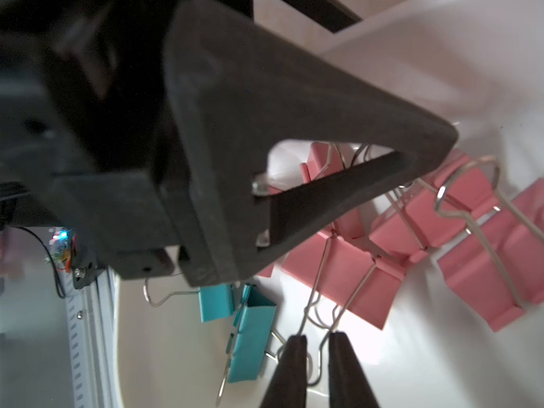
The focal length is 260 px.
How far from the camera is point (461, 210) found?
3.67 inches

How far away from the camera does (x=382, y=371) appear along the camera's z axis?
0.408ft

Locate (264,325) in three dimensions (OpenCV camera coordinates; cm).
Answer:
(-0.3, 7.0, 16.4)

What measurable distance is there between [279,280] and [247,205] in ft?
0.39

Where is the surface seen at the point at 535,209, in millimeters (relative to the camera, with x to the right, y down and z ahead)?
(90, 2, 76)

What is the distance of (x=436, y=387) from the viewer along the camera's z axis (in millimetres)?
108

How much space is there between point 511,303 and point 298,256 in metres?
0.09

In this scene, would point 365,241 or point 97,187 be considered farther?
point 365,241

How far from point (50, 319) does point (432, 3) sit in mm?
560

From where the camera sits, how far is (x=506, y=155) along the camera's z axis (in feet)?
0.31

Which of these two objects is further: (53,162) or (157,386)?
(157,386)

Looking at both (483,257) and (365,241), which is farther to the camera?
(365,241)

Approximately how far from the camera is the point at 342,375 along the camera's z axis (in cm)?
7.0

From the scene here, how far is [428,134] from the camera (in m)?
0.07

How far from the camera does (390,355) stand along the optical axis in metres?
0.12

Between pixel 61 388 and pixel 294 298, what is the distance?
403 mm

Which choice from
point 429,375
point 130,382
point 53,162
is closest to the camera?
point 53,162

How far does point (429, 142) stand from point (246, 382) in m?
0.17

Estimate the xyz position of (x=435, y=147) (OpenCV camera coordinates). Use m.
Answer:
(0.050, -0.016, 0.074)

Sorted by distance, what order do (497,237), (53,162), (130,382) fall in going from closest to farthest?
(53,162), (497,237), (130,382)

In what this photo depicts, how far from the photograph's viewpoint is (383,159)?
81mm

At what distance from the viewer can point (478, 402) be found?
0.319ft

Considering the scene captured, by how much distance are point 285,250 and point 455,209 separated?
0.07m
